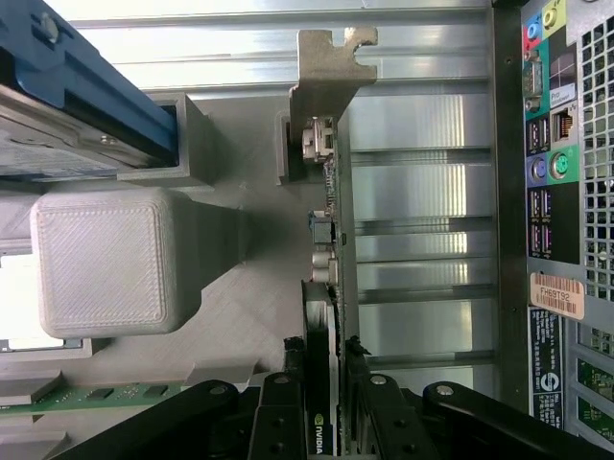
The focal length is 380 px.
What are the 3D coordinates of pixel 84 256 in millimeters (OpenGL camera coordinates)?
(-42, -4, -71)

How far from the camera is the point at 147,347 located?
212 mm

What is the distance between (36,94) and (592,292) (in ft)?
0.68

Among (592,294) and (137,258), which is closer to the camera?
(137,258)

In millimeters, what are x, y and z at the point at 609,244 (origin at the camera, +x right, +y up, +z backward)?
(122, -4, -150)

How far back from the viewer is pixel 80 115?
10.0cm

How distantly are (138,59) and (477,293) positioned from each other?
239mm

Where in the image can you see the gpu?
(340, 248)

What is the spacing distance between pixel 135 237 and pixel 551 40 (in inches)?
8.04

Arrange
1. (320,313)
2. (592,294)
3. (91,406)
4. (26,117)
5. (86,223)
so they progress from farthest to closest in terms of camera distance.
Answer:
1. (91,406)
2. (592,294)
3. (320,313)
4. (26,117)
5. (86,223)

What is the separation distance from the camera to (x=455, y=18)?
0.21 m

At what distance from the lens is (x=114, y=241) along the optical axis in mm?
71

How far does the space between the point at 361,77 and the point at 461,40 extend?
0.16 metres

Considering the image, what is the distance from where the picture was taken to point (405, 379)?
0.22 meters

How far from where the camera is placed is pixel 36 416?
7.29 inches

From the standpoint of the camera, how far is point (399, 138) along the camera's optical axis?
0.22m

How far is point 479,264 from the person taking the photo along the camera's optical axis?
0.22 meters

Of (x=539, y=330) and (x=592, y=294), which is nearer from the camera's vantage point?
(x=592, y=294)
